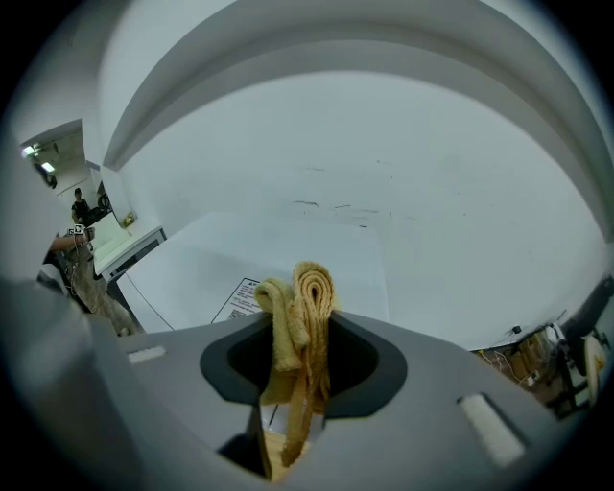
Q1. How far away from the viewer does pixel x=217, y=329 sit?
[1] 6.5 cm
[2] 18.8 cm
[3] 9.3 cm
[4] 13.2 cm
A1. [1] 6.5 cm

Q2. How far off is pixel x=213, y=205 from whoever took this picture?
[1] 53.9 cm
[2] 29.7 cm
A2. [1] 53.9 cm

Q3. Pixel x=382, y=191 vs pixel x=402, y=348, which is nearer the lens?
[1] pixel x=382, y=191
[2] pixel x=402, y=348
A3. [2] pixel x=402, y=348

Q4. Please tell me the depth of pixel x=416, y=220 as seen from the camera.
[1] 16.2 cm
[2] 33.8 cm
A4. [2] 33.8 cm

